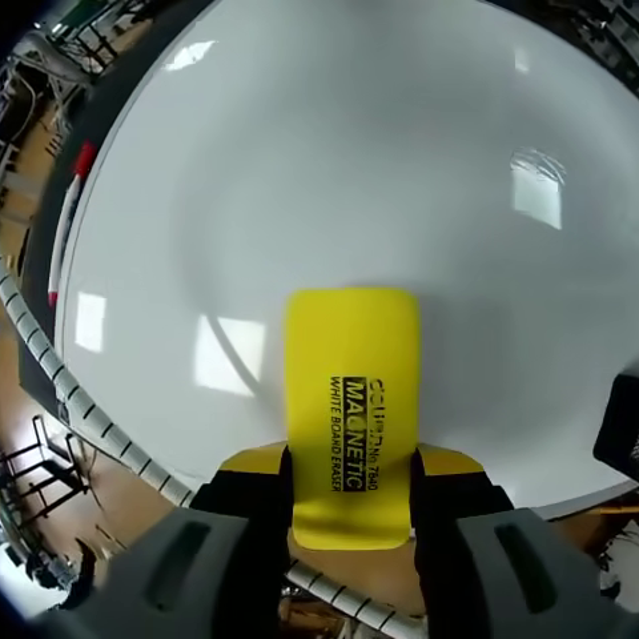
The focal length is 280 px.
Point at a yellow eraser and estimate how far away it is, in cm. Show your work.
Location: (352, 338)
Opposite edges: (286, 418), (416, 418)
Size in pixels = 416 - 286 = 130 px
Actual size ≈ 4.4 cm
Depth = focal length × actual size / size in pixels = 280 × 4.4 / 130 = 9.5 cm
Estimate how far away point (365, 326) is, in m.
0.092
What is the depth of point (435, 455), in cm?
8.5
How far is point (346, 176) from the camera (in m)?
0.142
